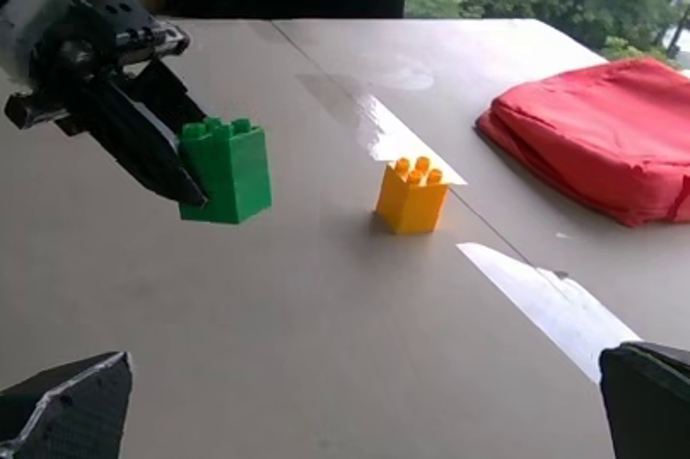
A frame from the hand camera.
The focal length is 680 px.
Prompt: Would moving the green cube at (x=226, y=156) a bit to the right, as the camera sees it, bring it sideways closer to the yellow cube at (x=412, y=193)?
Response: yes

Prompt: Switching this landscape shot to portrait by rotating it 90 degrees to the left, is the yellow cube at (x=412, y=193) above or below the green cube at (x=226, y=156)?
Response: above

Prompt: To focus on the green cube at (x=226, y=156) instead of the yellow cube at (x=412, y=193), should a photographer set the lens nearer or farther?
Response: nearer

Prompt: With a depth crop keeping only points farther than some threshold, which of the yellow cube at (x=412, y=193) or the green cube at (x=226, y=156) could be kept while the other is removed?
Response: the yellow cube

